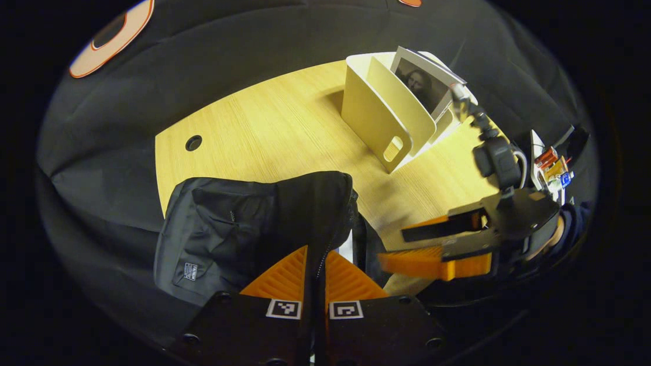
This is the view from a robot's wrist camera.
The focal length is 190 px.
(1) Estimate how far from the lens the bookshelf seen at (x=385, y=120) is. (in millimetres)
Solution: About 318 mm from the camera.
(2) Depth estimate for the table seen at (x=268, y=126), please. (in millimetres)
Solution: Depth: 444 mm.
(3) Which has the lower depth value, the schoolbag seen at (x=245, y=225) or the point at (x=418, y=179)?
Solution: the schoolbag seen at (x=245, y=225)
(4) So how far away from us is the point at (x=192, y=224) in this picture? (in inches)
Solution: It's about 10.9 in away.
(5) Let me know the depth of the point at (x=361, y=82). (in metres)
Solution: 0.304 m, roughly.
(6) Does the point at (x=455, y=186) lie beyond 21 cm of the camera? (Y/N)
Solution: Y.
